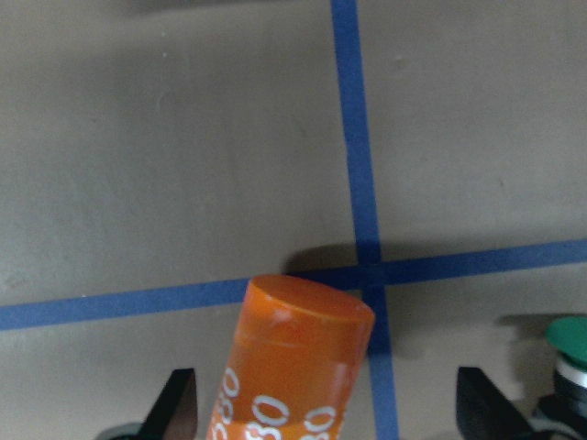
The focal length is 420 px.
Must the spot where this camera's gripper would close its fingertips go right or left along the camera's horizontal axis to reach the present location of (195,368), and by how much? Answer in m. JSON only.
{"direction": "left", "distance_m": 0.055}

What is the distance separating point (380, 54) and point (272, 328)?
11.3cm

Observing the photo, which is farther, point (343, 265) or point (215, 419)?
point (343, 265)

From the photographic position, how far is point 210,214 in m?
0.173

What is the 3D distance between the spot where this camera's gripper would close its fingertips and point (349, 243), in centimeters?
5.2

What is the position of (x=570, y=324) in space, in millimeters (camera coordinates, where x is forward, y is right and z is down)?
(171, 111, 43)

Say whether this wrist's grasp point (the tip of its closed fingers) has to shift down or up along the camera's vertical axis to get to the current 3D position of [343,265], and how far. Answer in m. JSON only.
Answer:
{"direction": "up", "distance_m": 0.039}

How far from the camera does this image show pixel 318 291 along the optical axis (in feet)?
0.514

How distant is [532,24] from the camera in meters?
0.170

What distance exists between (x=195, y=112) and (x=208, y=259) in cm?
6.0

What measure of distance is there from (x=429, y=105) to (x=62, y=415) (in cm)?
20.0

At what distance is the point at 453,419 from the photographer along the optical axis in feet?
0.611

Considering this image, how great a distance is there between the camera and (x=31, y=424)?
0.178 meters

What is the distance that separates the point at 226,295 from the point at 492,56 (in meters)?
0.146

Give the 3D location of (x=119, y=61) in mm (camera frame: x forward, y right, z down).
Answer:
(165, -69, -62)

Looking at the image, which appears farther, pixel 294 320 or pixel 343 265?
pixel 343 265

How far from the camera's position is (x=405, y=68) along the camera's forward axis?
17.0cm

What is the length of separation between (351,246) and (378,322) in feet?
0.114

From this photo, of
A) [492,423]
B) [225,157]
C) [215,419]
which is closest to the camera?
[492,423]

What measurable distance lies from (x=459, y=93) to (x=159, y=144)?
12.2cm

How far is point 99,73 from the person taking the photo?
0.165m

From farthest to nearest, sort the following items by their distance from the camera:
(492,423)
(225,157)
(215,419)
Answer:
(225,157)
(215,419)
(492,423)

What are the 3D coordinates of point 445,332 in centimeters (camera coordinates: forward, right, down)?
(18.2, 6.3, 4.8)

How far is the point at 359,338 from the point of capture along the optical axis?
14.2cm

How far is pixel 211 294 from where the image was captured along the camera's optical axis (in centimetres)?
17.6

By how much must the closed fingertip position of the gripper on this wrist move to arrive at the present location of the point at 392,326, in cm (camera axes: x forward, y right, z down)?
(2.0, 2.8, -1.3)

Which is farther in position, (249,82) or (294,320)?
(249,82)
